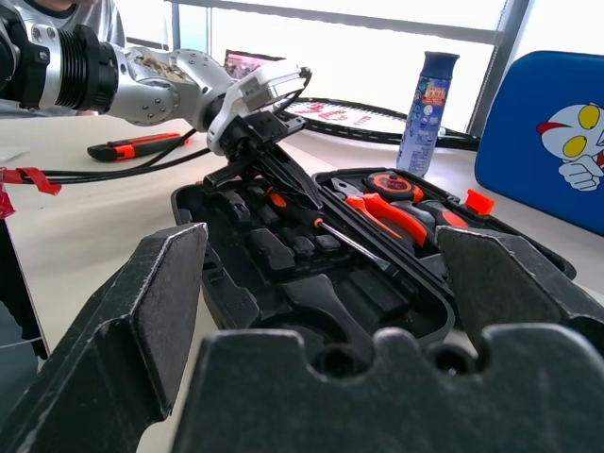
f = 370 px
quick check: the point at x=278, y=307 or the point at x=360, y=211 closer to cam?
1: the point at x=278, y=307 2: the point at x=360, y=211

1: the point at x=278, y=307

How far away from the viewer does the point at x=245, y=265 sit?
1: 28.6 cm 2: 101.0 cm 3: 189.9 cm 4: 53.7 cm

1: 28.6 cm

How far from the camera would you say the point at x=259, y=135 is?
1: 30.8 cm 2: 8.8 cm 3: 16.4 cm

1: 30.8 cm

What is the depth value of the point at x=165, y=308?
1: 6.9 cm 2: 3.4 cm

1: 6.9 cm

